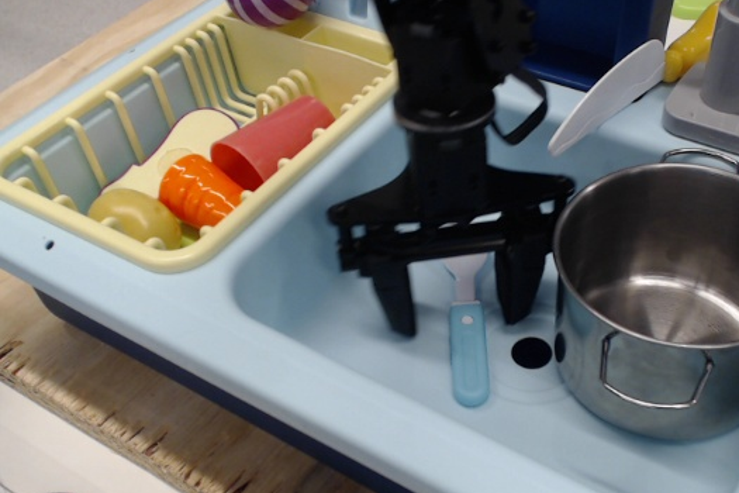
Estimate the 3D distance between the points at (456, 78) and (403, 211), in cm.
6.7
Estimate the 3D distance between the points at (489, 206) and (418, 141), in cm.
4.4
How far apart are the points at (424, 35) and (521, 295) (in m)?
0.127
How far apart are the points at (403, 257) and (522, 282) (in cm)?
5.4
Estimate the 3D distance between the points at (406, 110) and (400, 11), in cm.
3.5
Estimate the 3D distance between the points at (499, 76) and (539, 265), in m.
0.090
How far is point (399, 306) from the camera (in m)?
0.369
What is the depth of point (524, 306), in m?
0.380
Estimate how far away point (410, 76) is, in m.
0.311
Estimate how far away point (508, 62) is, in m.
0.312
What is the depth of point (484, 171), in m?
0.334
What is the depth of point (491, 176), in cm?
36.3
